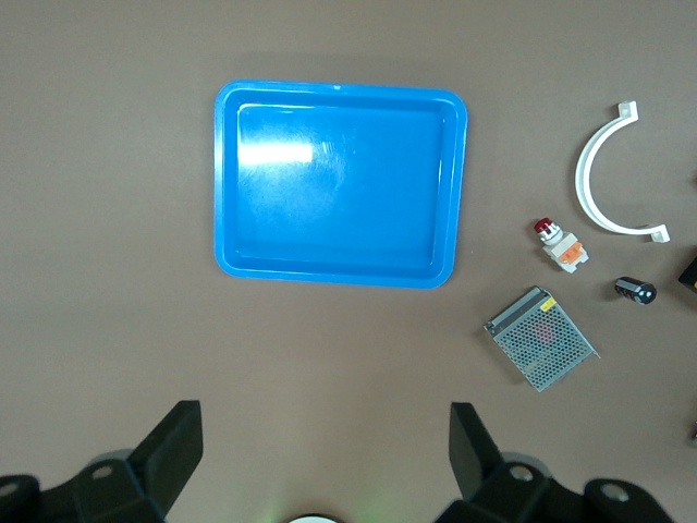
Query: In the actual world, the surface at x=293, y=16 is how far from the surface at x=631, y=85? Measure in cm. No need to be exact.
Result: 46 centimeters or so.
Query: how far between the surface at x=134, y=406 and the surface at x=181, y=344
Measure in cm. No need to be exact.
Result: They're about 14 centimeters apart.
Query: Can you tell how far the surface at x=134, y=406 is from the camera? Measure in cm. No need to be exact.
Result: About 67 centimeters from the camera.
Query: I'm trying to tell which is farther from the camera, the surface at x=181, y=344 or the surface at x=562, y=31.
Result: The surface at x=181, y=344 is deeper.
Query: how far is the surface at x=106, y=432 from the surface at x=70, y=306 in real life
Measure in cm. No need to be exact.
Result: roughly 21 centimeters
Query: Would the surface at x=631, y=85 be more than 30 centimeters from the camera in this shot? Return a boolean.
Result: true
